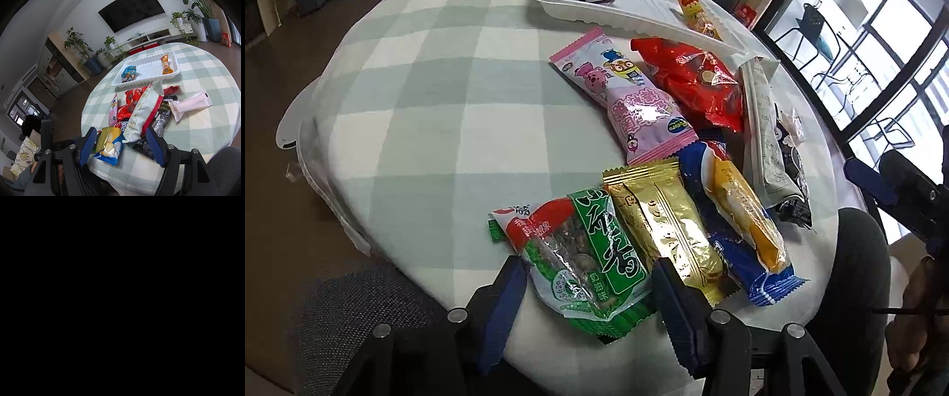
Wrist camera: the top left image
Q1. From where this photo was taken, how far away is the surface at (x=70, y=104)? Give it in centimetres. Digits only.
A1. 244

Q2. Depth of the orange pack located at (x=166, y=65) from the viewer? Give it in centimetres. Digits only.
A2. 27

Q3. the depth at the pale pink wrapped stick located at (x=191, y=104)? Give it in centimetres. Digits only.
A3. 15

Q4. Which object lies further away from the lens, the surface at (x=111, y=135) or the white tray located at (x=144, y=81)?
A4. white tray located at (x=144, y=81)

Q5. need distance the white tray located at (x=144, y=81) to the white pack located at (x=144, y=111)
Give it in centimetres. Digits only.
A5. 16

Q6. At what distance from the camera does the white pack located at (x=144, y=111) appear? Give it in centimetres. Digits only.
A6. 18

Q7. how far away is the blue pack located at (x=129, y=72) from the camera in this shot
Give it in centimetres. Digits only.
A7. 34

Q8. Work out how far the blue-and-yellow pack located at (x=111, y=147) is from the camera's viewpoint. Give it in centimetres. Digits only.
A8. 18

